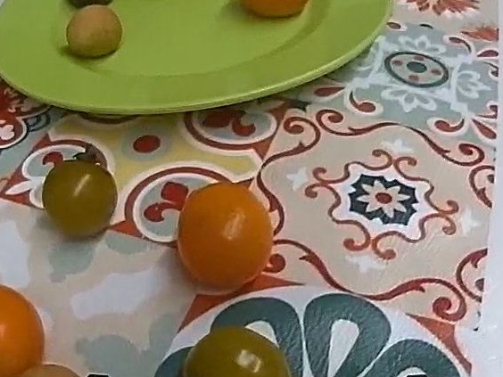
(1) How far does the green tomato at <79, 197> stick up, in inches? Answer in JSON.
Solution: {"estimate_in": 1.0}
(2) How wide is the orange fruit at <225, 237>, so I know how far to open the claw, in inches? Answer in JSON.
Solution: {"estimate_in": 1.2}
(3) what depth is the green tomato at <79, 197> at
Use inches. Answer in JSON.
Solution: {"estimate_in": 7.1}
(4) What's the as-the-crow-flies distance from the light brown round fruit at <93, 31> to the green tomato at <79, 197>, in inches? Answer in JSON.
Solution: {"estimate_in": 4.2}
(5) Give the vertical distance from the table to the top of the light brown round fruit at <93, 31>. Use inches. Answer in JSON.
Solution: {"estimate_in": 1.1}
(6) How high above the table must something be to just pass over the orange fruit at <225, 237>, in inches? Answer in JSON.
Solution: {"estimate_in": 1.1}
